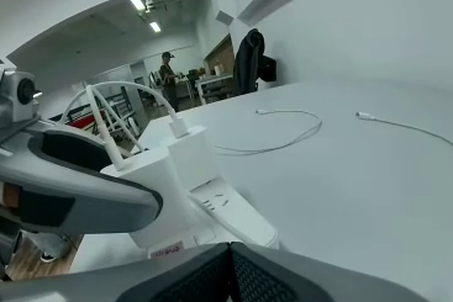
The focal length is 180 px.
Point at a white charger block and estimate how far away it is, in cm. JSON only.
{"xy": [191, 151], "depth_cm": 17.2}
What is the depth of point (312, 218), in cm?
15.8
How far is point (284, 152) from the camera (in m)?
0.282
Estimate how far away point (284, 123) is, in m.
0.393
